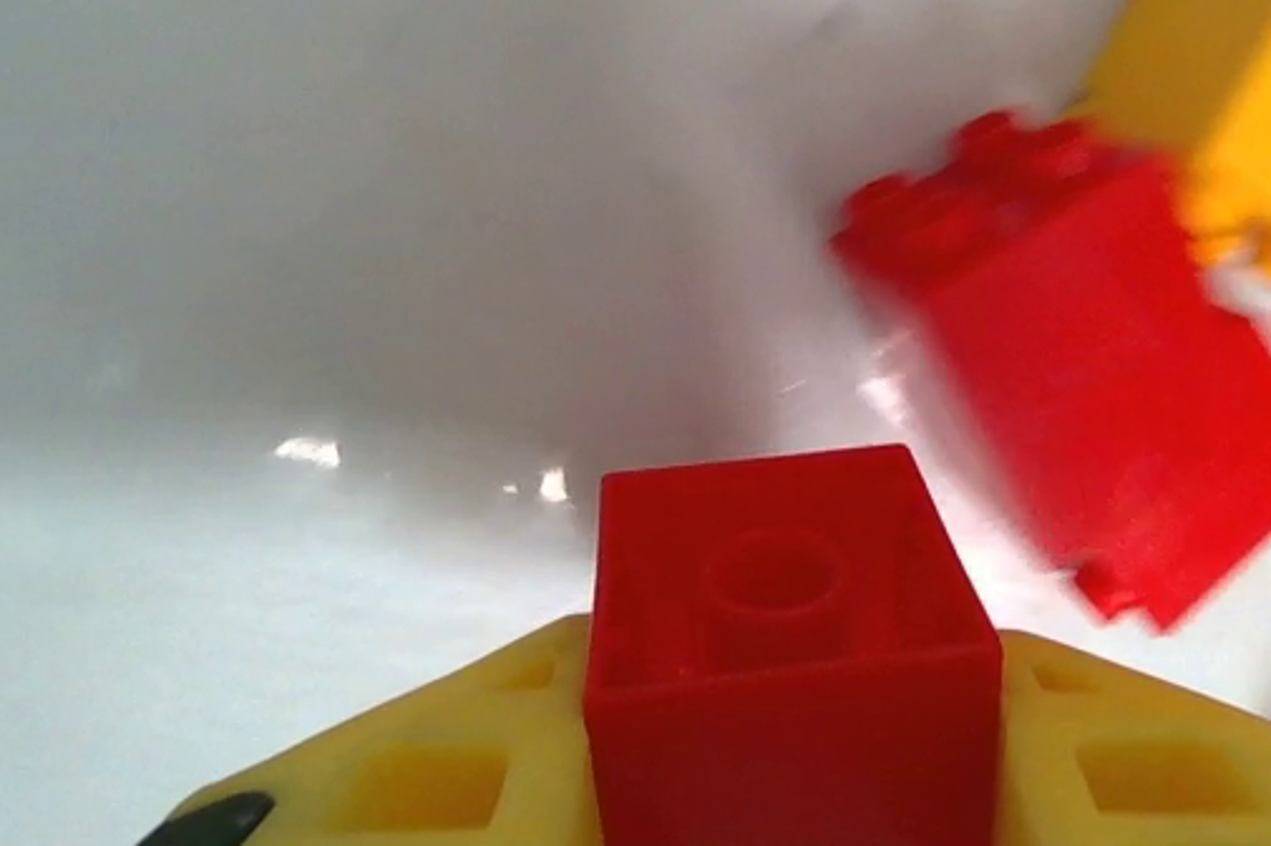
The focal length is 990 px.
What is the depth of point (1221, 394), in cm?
13.3
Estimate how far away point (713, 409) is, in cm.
13.0
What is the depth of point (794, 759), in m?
0.076
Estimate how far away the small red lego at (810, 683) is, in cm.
7.4
